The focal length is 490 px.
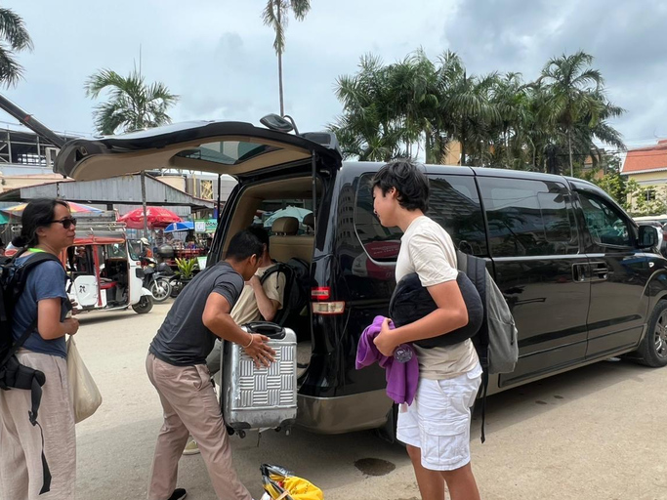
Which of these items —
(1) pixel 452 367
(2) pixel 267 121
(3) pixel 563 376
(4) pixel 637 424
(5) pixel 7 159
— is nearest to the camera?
(1) pixel 452 367

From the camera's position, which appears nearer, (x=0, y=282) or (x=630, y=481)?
(x=0, y=282)

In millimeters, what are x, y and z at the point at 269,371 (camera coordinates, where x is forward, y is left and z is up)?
(2608, 342, -643)

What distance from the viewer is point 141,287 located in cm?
944

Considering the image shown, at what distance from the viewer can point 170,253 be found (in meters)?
12.4

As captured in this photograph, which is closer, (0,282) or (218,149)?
(0,282)

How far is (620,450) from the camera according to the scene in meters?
3.37

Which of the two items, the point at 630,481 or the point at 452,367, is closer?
the point at 452,367

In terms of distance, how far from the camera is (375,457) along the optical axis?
11.1 ft

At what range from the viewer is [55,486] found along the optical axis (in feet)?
7.56

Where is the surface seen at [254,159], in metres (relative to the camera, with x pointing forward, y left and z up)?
(3.44, 0.55, 0.63)

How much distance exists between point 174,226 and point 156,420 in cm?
1650

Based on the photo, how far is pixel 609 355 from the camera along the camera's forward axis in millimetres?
4531

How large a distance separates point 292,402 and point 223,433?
0.39 m

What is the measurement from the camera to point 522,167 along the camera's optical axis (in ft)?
66.0

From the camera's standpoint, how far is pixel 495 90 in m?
18.3

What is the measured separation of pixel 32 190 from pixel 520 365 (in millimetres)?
20617

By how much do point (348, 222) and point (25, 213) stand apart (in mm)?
1670

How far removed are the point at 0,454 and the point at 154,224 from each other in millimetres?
16286

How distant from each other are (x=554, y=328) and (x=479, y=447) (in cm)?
109

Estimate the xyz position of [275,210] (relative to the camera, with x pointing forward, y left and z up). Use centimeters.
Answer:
(461, 54, 37)

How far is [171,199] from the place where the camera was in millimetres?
21472

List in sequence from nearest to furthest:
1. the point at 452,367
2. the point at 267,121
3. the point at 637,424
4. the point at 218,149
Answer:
the point at 452,367
the point at 267,121
the point at 218,149
the point at 637,424
